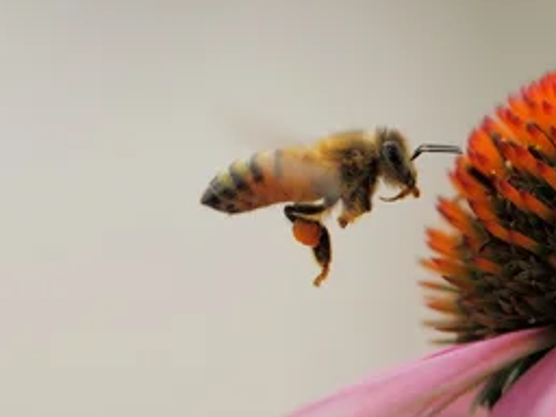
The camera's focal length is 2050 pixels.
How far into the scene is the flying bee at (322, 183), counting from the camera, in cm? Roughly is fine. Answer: The camera is 12 cm from the flying bee at (322, 183).
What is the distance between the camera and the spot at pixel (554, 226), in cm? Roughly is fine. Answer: Depth: 11 cm.
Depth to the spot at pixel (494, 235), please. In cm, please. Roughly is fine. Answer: Roughly 11 cm.
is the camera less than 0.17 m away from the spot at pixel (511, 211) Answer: yep
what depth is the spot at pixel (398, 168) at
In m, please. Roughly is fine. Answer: Around 0.12 m.
